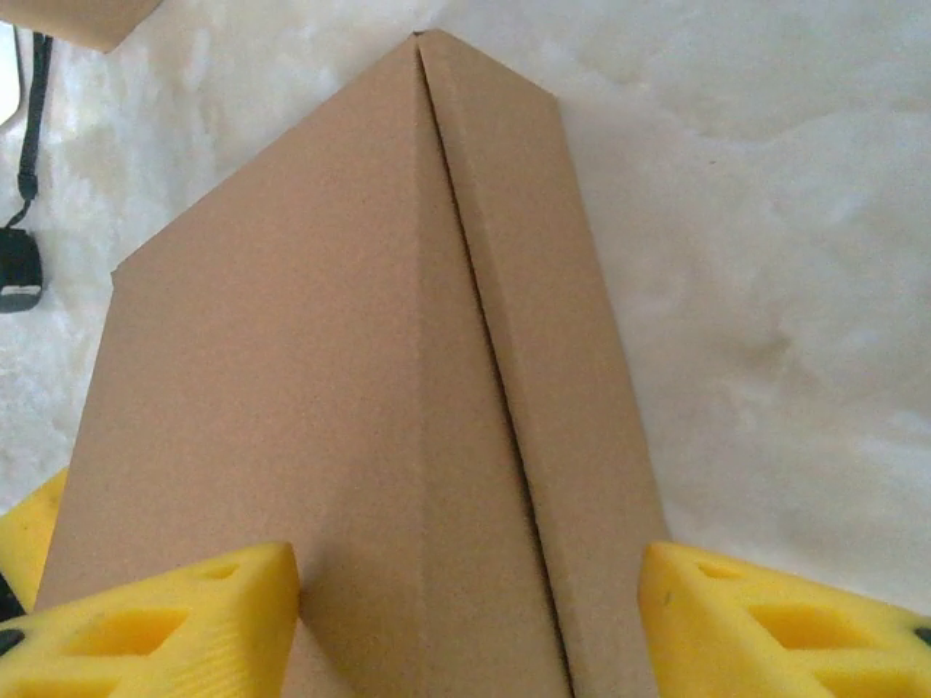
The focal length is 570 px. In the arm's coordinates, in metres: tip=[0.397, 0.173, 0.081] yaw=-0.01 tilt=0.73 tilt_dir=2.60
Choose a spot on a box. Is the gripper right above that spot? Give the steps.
Box: pixel (360, 362)
Spot straight below the gripper: (469, 571)
Offset right in the picture ≈ -0.018 m
Offset up in the picture ≈ 0.034 m
Picture right, in the arm's axes = (cos(yaw), sin(yaw)) = (cos(-0.01), sin(-0.01)) = (1.000, -0.010)
Picture up, in the arm's axes = (-sin(yaw), cos(yaw)) = (0.010, 1.000)
Move = offset right × picture right + offset up × picture up = -0.018 × (1.000, -0.010) + 0.034 × (0.010, 1.000) = (-0.018, 0.034) m
Goal = tip + move = (0.397, 0.173) + (-0.018, 0.034) = (0.379, 0.207) m
Distance to move = √((-0.018)² + 0.034²) = 0.038 m
Lined up (within 0.02 m)? 0.038 ≥ 0.02, so no
